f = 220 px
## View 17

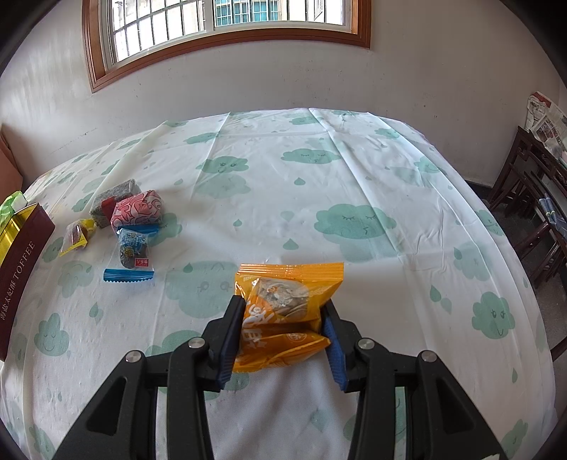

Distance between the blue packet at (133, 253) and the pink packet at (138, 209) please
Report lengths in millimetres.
42 mm
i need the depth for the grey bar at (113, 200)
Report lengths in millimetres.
173 mm
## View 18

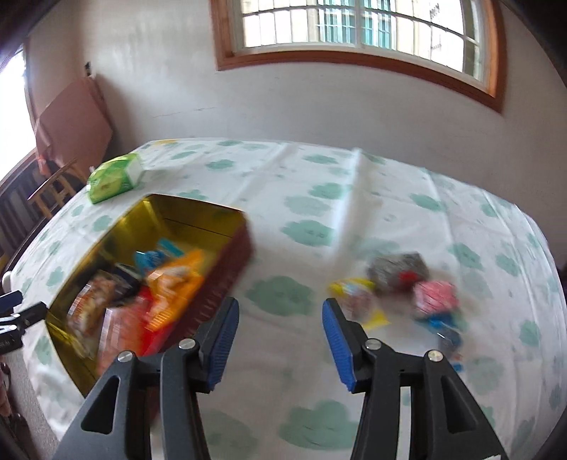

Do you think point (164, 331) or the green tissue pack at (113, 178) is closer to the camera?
Point (164, 331)
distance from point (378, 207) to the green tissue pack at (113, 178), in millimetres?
512 mm
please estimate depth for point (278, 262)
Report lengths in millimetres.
234 mm
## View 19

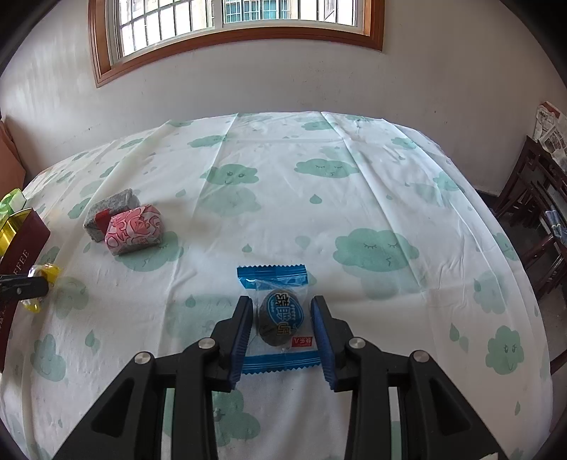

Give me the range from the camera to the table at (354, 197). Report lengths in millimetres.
198 mm
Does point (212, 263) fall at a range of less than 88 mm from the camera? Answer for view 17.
No
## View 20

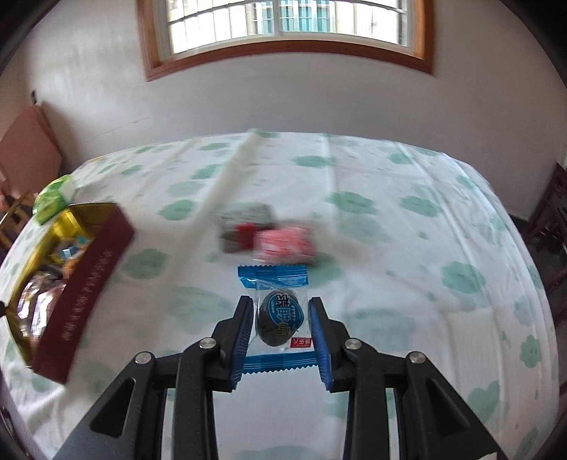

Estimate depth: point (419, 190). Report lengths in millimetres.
280 mm
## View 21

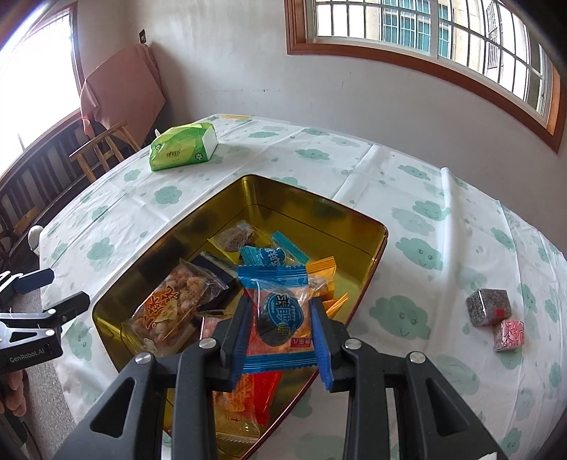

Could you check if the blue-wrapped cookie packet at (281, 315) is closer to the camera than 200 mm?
Yes
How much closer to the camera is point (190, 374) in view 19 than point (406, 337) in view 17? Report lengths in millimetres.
54 mm
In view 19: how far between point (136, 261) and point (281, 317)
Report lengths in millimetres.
130 mm
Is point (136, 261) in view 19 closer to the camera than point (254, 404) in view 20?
No
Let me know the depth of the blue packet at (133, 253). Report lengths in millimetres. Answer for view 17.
145 mm
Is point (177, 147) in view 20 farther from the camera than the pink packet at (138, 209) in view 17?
Yes
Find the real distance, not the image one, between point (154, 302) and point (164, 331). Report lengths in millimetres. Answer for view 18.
59 mm
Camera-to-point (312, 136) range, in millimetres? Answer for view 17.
298 mm
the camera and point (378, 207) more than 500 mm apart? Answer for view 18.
No
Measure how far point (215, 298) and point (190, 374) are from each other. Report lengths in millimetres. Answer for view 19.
78 mm
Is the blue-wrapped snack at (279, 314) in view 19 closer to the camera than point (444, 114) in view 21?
Yes
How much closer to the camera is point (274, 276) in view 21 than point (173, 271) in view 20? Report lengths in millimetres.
77 mm
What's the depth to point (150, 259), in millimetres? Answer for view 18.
210 mm
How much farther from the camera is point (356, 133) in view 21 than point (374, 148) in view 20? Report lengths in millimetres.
622 mm
